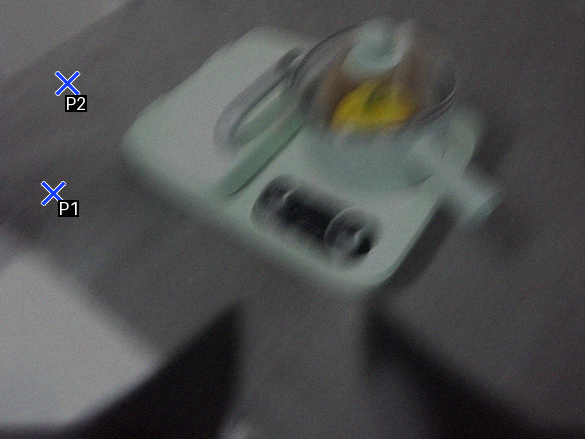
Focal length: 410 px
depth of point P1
I'd estimate 570 mm.

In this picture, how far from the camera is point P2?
Estimated at 732 mm.

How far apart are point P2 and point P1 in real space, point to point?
They're about 271 mm apart.

